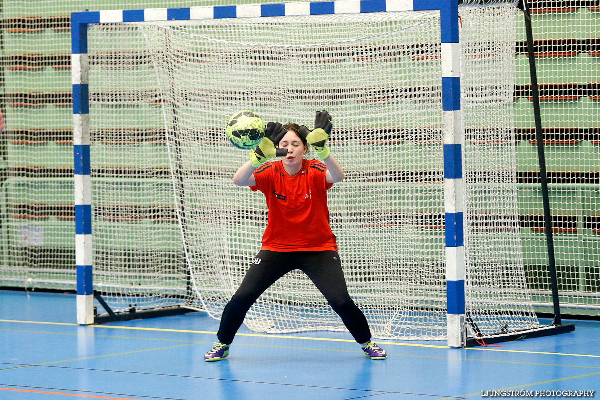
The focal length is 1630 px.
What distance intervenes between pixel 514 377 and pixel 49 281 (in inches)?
409

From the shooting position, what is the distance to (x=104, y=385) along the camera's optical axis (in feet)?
33.5

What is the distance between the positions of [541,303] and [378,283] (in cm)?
156

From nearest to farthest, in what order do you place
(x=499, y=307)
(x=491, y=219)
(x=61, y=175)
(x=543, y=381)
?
(x=543, y=381) < (x=491, y=219) < (x=499, y=307) < (x=61, y=175)

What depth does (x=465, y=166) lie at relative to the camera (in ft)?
43.3

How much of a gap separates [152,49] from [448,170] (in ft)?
15.8

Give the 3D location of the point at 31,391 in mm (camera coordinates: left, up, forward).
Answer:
(1628, -1162, 9922)

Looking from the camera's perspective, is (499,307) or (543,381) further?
(499,307)

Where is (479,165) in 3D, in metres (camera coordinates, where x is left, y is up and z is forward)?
(-1.50, 0.29, 13.66)

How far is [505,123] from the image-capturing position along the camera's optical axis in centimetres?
1392

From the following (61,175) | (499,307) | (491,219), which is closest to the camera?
(491,219)

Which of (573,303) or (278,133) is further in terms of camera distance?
(573,303)

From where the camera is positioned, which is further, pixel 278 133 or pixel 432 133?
pixel 432 133

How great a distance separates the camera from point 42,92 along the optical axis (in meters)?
21.0

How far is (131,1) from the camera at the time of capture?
20.0 meters

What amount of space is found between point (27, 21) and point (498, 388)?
12.8 meters

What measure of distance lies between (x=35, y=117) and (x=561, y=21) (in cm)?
806

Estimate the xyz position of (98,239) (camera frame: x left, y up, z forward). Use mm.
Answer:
(2299, -454, 18656)

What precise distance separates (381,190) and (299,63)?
4.80 feet

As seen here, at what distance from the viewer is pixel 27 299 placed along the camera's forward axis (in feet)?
63.0

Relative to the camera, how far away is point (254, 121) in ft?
35.7

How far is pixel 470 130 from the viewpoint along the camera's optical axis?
13516 mm

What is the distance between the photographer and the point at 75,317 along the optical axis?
16297mm
